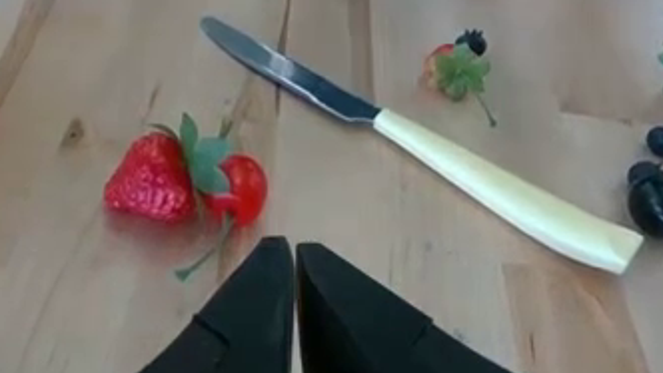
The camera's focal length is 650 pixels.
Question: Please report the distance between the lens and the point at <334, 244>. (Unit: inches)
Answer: 9.6 inches, roughly.

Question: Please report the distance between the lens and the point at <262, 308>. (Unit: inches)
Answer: 3.1 inches, roughly.

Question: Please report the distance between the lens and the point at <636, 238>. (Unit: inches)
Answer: 9.9 inches, roughly.

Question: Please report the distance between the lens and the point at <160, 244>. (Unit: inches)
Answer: 9.0 inches, roughly.

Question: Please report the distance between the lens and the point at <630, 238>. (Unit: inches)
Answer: 9.9 inches, roughly.

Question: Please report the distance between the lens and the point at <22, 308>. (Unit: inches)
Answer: 7.9 inches, roughly.

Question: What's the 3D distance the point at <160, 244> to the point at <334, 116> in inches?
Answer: roughly 4.0 inches

